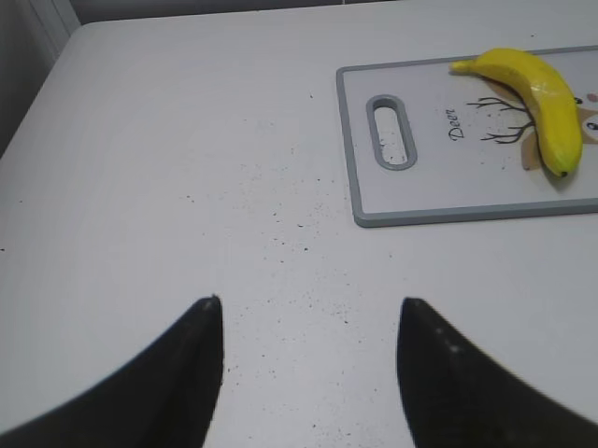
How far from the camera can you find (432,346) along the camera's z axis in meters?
0.092

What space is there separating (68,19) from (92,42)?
0.078 m

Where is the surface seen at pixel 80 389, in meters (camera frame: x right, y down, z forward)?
(-0.153, 0.127, 0.325)

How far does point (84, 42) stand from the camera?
0.606 metres

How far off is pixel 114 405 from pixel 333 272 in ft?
0.994

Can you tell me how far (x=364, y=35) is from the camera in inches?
22.55

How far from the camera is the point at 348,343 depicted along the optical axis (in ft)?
1.089

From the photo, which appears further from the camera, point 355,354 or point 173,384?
point 355,354

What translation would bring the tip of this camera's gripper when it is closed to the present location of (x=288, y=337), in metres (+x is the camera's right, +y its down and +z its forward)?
(-0.010, 0.063, 0.217)

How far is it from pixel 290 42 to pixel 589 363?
45.6cm

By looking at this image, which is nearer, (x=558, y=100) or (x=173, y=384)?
(x=173, y=384)

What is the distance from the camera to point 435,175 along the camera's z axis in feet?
1.363

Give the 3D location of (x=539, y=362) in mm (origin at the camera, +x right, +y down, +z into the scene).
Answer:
(163, 105, 315)

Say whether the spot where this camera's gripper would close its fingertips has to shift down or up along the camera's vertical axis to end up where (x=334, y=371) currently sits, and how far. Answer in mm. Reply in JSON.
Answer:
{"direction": "down", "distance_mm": 82}

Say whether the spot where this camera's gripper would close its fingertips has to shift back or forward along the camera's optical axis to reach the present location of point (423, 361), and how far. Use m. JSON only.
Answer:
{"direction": "back", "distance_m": 0.023}

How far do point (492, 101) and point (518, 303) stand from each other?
0.734 ft

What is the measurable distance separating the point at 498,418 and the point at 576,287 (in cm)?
33.2

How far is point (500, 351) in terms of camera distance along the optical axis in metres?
0.321

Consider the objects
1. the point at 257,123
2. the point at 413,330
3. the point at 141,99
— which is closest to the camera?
the point at 413,330

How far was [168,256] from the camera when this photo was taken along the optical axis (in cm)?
38.9

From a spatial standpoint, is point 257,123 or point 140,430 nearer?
point 140,430

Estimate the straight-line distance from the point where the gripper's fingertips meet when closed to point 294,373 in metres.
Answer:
0.218

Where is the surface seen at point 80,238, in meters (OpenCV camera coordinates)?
(-0.192, 0.027, 0.407)

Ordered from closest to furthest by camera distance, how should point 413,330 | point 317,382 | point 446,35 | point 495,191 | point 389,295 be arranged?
point 413,330 → point 317,382 → point 389,295 → point 495,191 → point 446,35

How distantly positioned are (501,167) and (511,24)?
0.250 meters

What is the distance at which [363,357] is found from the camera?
32.5 cm

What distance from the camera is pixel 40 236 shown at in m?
0.411
